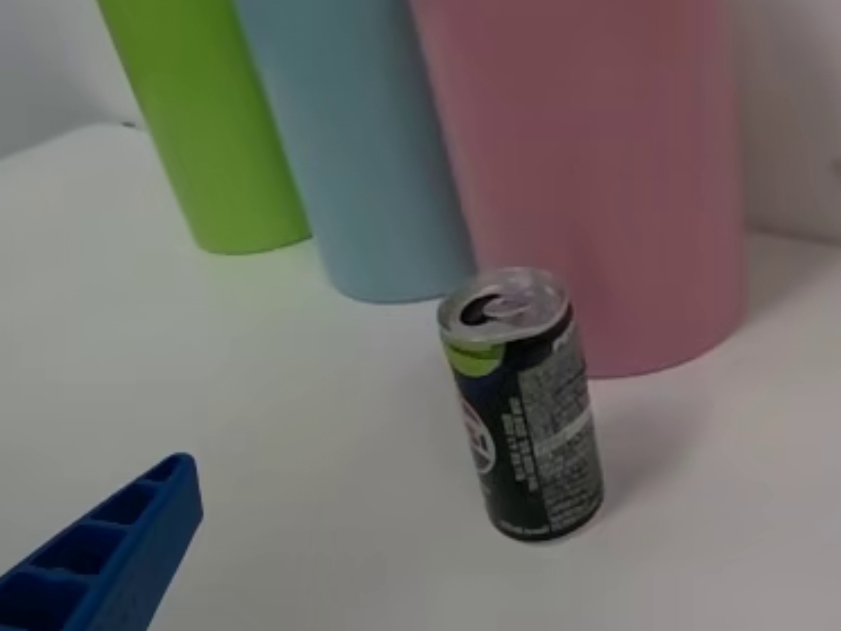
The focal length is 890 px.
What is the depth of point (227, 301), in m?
0.612
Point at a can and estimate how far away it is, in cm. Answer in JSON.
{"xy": [516, 360], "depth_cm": 32.8}
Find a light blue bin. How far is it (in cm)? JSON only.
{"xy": [331, 39], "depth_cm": 48.8}
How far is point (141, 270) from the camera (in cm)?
68.6
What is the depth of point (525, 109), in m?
0.399
